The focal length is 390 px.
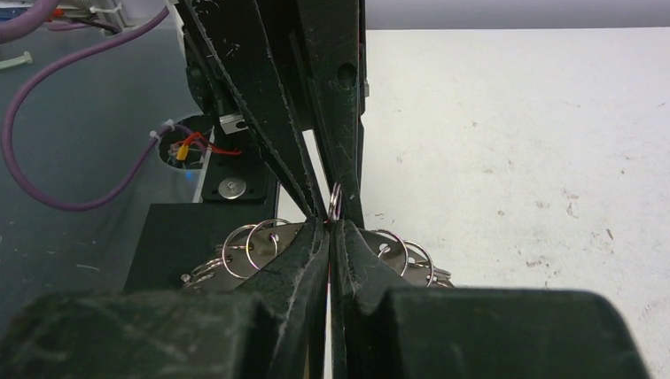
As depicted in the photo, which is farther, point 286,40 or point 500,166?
point 500,166

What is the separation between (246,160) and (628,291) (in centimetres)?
40.9

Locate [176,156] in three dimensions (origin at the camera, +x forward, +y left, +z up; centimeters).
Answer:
(45.2, 18.6, 3.9)

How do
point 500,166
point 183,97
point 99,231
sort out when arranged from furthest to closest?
point 183,97
point 500,166
point 99,231

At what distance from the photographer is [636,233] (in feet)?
1.298

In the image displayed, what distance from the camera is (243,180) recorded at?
1.410ft

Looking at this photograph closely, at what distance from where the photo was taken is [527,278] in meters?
0.366

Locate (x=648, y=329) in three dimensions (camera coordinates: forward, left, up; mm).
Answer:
(336, -276, -124)

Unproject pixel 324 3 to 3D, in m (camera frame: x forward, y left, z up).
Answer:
(0.124, 0.003, 0.061)

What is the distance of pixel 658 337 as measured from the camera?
332 mm

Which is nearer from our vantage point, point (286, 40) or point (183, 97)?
point (286, 40)

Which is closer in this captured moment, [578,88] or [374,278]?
[374,278]

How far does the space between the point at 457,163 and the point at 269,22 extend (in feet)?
1.185

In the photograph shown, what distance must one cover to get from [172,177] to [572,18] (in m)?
0.702

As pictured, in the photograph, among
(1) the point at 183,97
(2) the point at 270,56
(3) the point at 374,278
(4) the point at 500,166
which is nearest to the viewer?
(3) the point at 374,278

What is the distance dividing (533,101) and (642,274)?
0.255 m

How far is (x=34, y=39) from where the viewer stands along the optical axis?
0.614 metres

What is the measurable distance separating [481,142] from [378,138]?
128 millimetres

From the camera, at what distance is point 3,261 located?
1.240 feet

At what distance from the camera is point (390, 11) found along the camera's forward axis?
0.650 m

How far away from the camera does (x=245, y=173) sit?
43.6 cm

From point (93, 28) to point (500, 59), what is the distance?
2.175 ft

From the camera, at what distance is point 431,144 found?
1.550 ft
